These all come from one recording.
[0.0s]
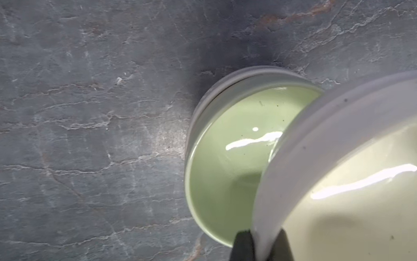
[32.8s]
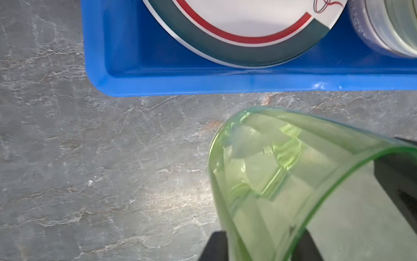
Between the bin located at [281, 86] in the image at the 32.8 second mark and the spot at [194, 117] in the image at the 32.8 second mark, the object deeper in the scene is the spot at [194, 117] in the image at the 32.8 second mark.
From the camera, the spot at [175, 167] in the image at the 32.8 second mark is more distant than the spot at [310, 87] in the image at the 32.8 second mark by 11.3 cm.
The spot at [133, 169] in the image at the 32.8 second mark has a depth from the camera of 30.1 cm.
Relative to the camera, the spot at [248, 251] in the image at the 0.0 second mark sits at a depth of 8.5 cm.
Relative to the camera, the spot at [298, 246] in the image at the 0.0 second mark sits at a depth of 13.8 cm.
